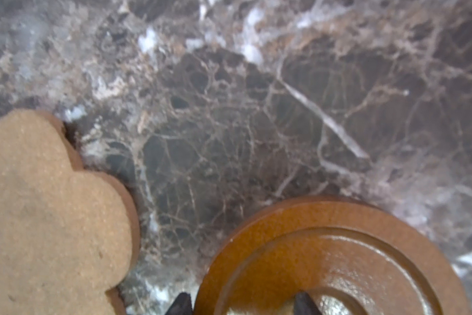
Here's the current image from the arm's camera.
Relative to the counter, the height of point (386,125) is 0 inches.
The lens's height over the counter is 4 inches.
